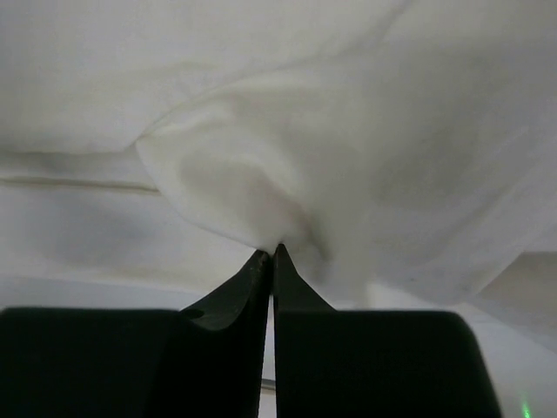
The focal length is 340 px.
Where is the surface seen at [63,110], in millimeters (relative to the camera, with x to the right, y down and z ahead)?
(-108, -47, 163)

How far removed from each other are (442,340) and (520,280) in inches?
6.84

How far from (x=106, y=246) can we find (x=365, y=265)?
172mm

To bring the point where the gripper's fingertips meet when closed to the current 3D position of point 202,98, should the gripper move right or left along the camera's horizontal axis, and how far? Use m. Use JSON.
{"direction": "left", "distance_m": 0.029}

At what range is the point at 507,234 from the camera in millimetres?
152

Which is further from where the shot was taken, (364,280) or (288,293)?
(364,280)

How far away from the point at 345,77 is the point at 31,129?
0.164 metres

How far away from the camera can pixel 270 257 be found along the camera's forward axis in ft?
0.425

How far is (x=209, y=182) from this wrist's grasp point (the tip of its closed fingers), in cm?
4.8

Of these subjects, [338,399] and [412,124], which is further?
[412,124]

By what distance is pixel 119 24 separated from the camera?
0.131 m

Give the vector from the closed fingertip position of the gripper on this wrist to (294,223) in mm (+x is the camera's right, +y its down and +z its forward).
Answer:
(10, -11, 19)

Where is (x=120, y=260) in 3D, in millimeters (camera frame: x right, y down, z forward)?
(-116, 38, 238)

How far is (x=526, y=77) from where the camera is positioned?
0.111 metres

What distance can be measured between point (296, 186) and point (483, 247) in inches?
3.61

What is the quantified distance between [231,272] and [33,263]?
0.177m

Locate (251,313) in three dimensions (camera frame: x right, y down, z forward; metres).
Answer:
(-0.008, 0.024, 0.077)

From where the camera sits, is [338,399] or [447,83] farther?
[447,83]

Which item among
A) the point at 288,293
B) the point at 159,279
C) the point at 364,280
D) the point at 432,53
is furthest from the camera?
the point at 159,279

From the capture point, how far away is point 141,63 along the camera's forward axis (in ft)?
0.453

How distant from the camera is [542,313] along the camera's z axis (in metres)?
0.181

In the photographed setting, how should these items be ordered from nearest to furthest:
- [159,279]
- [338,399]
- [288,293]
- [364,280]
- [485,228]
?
[338,399] → [288,293] → [485,228] → [364,280] → [159,279]

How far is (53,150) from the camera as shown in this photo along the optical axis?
0.601 ft

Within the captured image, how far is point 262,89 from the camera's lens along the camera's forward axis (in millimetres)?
132

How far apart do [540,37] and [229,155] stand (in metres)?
0.120

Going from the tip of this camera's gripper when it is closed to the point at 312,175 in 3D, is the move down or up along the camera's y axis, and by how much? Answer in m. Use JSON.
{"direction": "up", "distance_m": 0.033}

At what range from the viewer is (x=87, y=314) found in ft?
0.111
